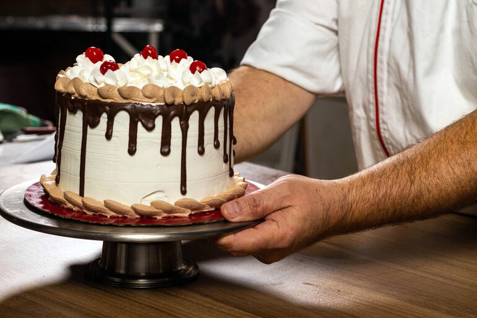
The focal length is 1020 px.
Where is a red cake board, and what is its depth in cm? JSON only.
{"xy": [62, 212], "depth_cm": 104.1}
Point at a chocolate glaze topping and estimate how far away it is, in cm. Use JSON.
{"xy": [147, 123], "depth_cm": 104.5}
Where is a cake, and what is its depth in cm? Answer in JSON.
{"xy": [142, 136], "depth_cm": 104.9}
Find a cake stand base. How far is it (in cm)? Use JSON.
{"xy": [142, 265], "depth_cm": 106.2}
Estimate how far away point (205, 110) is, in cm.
107.9
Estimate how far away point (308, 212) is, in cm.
106.8
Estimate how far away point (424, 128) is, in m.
1.407
